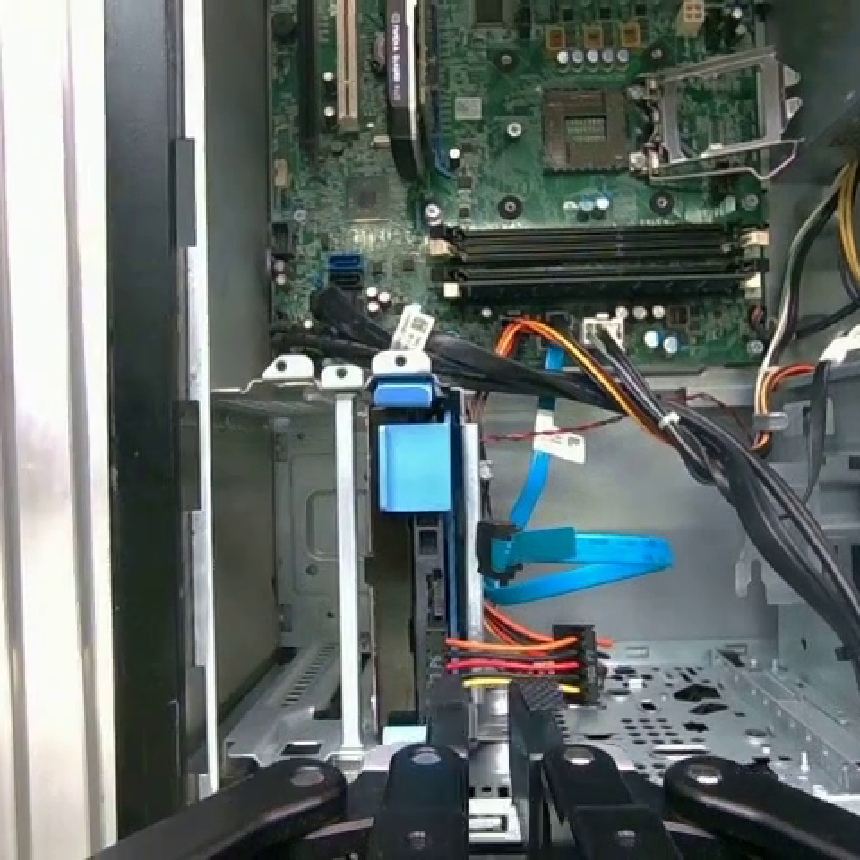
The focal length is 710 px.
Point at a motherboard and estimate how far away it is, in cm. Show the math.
Location: (470, 144)
Edge pixels: (273, 185), (762, 185)
Size in pixels = 762 − 273 = 489 px
Real size ≈ 24.2 cm
Distance from the camera = focal length × real size ÷ size in pixels = 710 × 24.2 ÷ 489 = 35.1 cm
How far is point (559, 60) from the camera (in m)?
0.349
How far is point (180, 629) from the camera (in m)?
0.200
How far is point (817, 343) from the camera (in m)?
0.357
